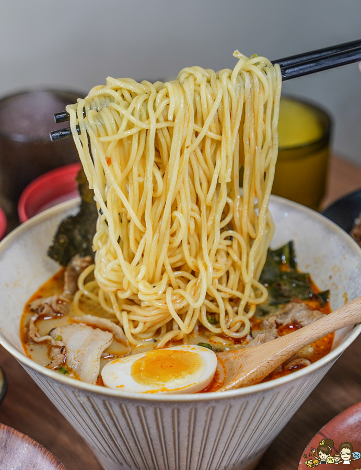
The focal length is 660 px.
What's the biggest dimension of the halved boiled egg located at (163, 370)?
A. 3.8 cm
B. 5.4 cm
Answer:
B
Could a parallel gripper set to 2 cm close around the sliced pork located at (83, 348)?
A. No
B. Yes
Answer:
A
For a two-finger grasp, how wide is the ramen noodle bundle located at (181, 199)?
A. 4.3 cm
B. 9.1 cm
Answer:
B
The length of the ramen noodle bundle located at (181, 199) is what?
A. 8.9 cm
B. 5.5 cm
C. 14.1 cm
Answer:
C
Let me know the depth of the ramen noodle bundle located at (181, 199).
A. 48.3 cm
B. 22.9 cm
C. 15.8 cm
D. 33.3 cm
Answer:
D
